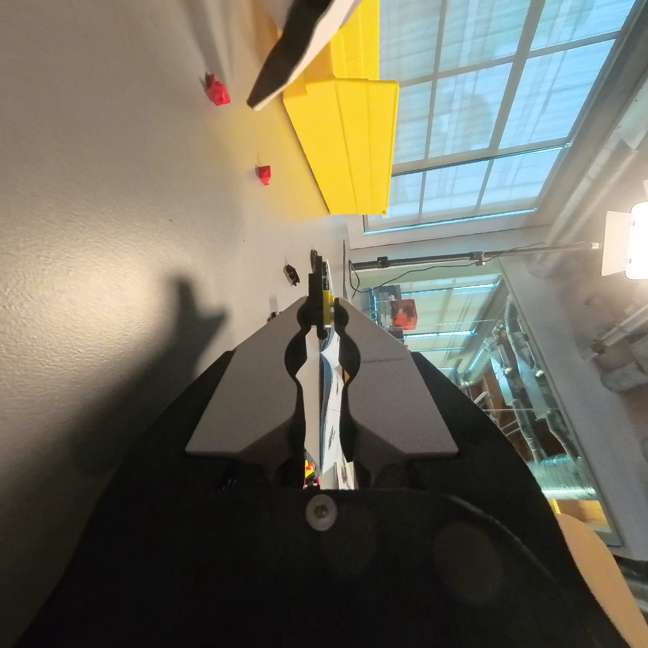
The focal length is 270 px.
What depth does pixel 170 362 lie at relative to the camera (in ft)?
0.307

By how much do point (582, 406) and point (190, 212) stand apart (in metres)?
3.399

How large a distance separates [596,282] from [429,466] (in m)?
4.013

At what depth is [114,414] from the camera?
0.239ft

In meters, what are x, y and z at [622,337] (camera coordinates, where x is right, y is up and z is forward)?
(2.497, -0.111, 2.271)

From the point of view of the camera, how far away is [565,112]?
2.491 m

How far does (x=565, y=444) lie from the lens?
9.721 feet

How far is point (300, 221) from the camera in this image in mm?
284

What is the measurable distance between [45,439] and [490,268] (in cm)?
422.1

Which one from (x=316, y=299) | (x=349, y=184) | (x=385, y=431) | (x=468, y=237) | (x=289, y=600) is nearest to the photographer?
(x=289, y=600)

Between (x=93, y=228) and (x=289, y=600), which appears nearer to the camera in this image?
(x=289, y=600)

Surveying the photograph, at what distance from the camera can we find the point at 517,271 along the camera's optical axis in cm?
329.6

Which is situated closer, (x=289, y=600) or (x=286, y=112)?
(x=289, y=600)

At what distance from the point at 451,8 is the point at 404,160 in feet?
3.502

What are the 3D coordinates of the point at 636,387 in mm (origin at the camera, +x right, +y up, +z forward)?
(2563, -519, 2230)

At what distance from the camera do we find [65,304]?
0.063m

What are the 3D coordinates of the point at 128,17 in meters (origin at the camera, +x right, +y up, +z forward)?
(-0.062, 0.098, 0.087)

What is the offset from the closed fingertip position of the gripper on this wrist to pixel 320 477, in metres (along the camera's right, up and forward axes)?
(-0.003, -0.175, 0.133)

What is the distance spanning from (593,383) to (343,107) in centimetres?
341.5

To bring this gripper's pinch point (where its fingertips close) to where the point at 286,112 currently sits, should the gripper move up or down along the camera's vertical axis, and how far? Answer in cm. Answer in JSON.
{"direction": "up", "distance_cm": 19.0}

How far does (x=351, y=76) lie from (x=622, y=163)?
2872 millimetres

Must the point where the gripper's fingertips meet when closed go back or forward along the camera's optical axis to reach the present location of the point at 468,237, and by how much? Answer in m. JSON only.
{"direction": "forward", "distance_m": 3.372}

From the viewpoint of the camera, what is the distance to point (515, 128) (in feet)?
8.545

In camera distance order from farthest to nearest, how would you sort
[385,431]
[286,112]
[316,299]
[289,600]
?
[286,112] > [316,299] > [385,431] > [289,600]

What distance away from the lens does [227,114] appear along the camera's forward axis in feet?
0.479

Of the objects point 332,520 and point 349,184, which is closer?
point 332,520

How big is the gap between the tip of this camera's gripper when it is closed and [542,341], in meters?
3.488
